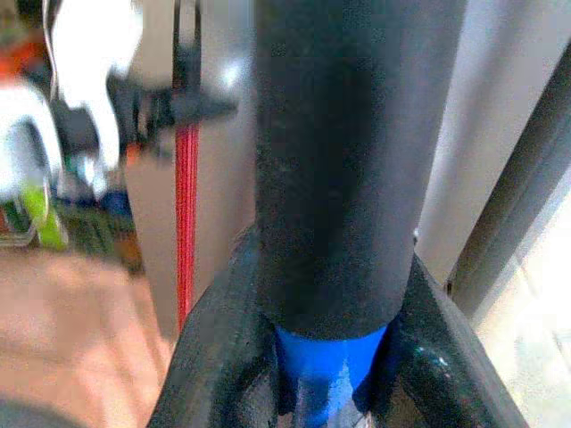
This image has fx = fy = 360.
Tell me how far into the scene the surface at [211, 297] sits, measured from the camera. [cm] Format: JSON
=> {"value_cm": 7}
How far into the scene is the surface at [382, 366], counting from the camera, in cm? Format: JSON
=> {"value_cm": 6}
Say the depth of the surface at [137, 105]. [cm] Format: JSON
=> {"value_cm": 28}
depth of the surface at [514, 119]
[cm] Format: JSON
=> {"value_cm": 44}
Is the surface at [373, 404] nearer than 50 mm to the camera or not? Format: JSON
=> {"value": false}
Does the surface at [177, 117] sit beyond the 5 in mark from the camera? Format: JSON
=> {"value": true}
